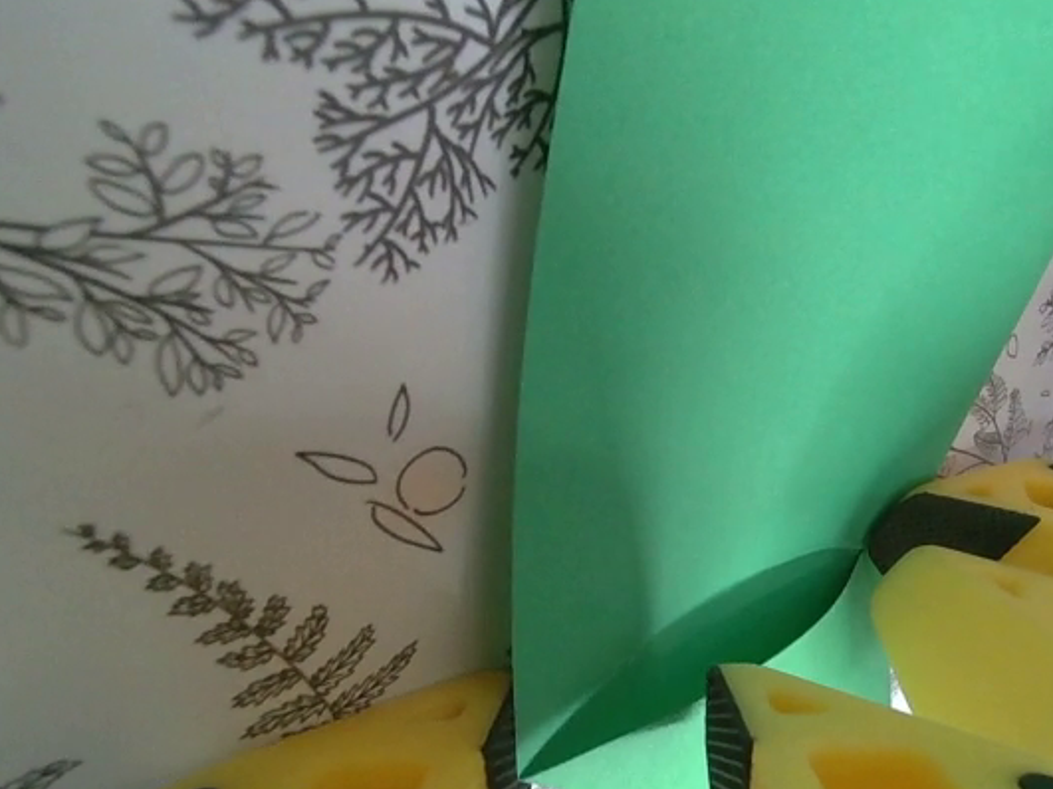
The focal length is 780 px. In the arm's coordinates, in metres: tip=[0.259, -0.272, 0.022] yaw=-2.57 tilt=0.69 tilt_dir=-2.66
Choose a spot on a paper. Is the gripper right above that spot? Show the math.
Paper: pixel (827, 147)
Where the gripper would land: (602, 683)
Offset right in the picture ≈ 0.030 m
Offset up in the picture ≈ 0.060 m
Picture right, in the arm's axes = (cos(yaw), sin(yaw)) = (cos(-2.57), sin(-2.57)) = (-0.841, -0.541)
Picture up, in the arm's axes = (-sin(yaw), cos(yaw)) = (0.541, -0.841)
Move = offset right × picture right + offset up × picture up = 0.030 × (-0.841, -0.541) + 0.060 × (0.541, -0.841) = (0.007, -0.067) m
New position = tip + move = (0.259, -0.272) + (0.007, -0.067) = (0.266, -0.339) m
Length of the move = √(0.007² + (-0.067)²) = 0.067 m
Lined up (within 0.02 m)? 0.067 ≥ 0.02, so no
